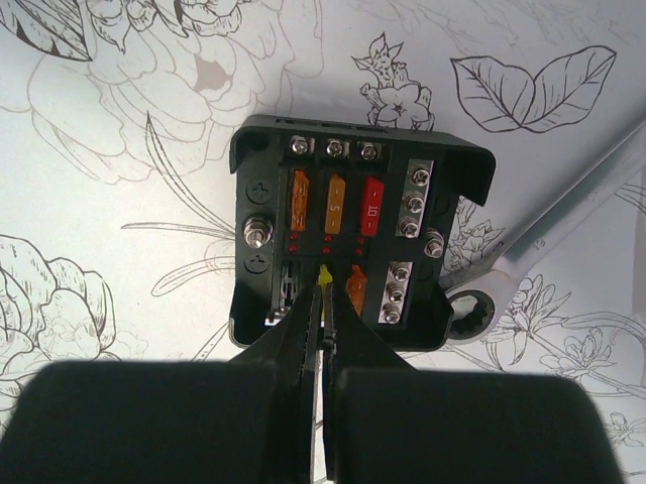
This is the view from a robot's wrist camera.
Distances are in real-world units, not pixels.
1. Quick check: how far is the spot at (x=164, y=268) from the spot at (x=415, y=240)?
10.8 centimetres
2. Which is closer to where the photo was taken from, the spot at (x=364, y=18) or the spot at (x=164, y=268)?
The spot at (x=364, y=18)
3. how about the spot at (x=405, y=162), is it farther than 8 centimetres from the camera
Yes
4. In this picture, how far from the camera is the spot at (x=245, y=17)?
13.7 centimetres
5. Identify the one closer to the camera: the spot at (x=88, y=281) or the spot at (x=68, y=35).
The spot at (x=68, y=35)
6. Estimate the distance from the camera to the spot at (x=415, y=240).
15.3 centimetres
